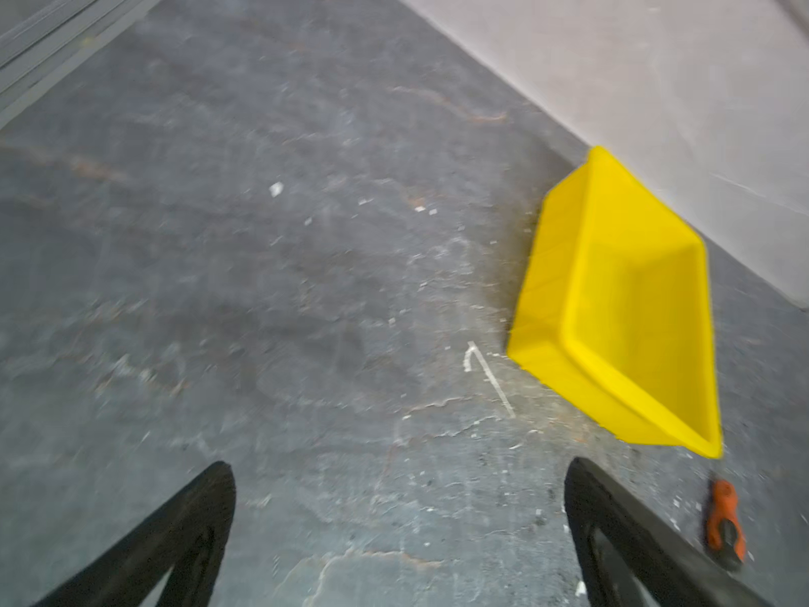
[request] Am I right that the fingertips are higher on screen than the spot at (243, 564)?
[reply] yes
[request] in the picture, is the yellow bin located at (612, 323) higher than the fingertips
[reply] yes
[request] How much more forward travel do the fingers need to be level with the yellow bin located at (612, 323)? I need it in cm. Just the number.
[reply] 26.9
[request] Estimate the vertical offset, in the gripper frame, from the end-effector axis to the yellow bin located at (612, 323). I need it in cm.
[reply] down 11.5
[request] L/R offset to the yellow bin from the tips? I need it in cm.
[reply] right 24.6
